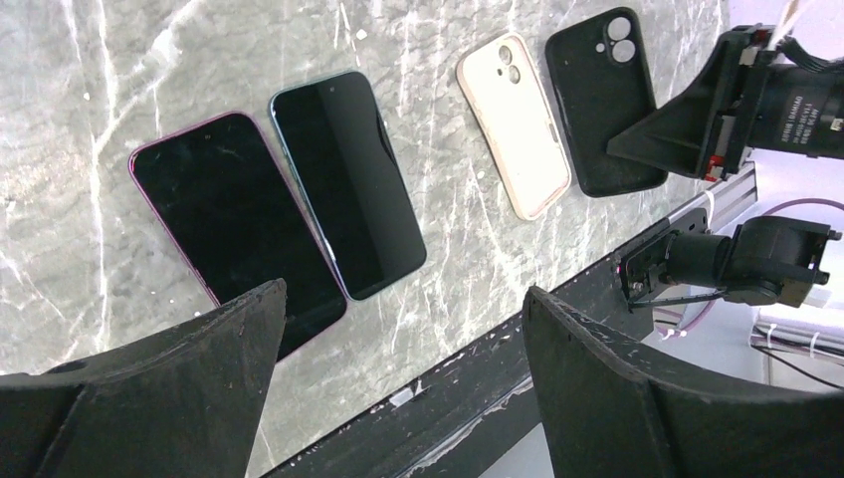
### Camera distance of the teal-edged phone near (348, 185)?
Options: 11.4 inches | 50.5 inches | 24.0 inches | 5.4 inches
11.4 inches

### Looking at this photo, is the purple-edged phone near (234, 224) or the black case near (603, 101) farther from where the picture was taken?
Options: the black case | the purple-edged phone
the black case

### Range to the beige case near (513, 124)?
Options: 14.8 inches | 6.9 inches
14.8 inches

### What's your best estimate of how long the teal-edged phone near (348, 185) is?
Options: 3.1 inches | 5.7 inches
5.7 inches

